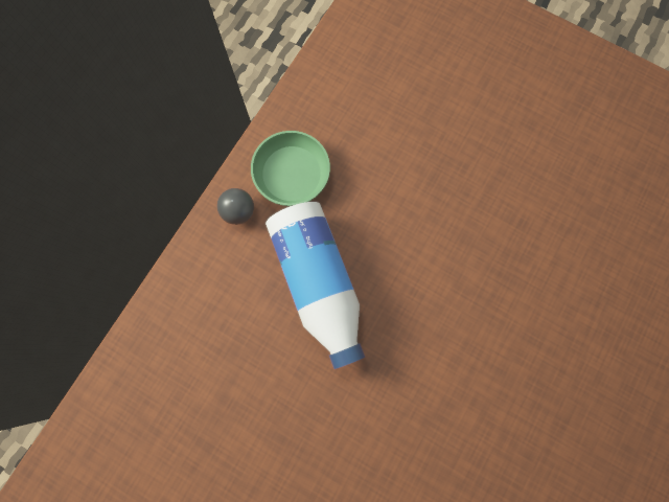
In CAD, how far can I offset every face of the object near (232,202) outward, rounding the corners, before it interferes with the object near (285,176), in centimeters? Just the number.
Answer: 1
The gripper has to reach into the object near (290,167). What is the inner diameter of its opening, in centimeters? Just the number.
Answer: 7
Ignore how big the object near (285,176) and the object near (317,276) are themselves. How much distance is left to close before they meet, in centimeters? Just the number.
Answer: 1
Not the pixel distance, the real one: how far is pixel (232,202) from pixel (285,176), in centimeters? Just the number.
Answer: 7
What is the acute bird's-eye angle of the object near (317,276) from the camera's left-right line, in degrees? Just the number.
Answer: 69
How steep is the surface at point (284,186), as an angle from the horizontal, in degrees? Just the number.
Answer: 0
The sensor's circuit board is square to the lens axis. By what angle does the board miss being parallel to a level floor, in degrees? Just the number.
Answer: 12
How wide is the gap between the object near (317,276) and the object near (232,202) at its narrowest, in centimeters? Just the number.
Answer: 2
